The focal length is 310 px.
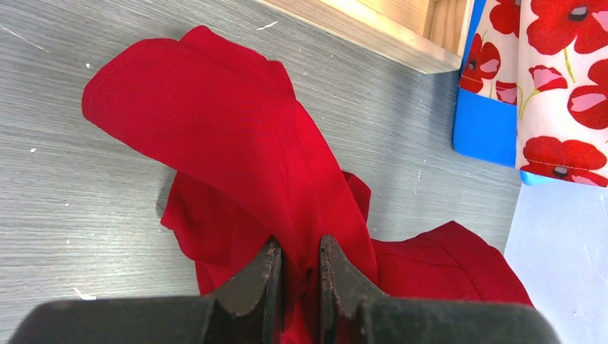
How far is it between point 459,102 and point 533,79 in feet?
0.404

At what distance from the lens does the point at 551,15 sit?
0.261 metres

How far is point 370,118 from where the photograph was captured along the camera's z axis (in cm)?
36.6

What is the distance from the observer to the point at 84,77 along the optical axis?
0.227 m

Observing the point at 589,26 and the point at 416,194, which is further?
the point at 416,194

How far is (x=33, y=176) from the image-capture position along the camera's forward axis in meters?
0.224

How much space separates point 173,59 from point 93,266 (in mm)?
186

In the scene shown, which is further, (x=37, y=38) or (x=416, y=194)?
(x=416, y=194)

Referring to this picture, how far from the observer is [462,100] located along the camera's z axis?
0.394 m

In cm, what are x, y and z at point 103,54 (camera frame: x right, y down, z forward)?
(-15.0, -8.9, 23.0)

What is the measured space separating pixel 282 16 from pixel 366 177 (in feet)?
0.657

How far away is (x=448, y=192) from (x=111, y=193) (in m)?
0.438

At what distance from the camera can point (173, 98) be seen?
0.218 metres

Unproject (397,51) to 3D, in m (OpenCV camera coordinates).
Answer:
(0.100, -0.131, 0.329)

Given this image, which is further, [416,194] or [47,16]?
[416,194]

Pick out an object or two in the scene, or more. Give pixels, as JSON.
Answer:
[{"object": "skirt", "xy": [236, 151]}]

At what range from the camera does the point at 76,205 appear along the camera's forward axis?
0.798ft

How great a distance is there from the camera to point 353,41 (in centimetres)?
32.7
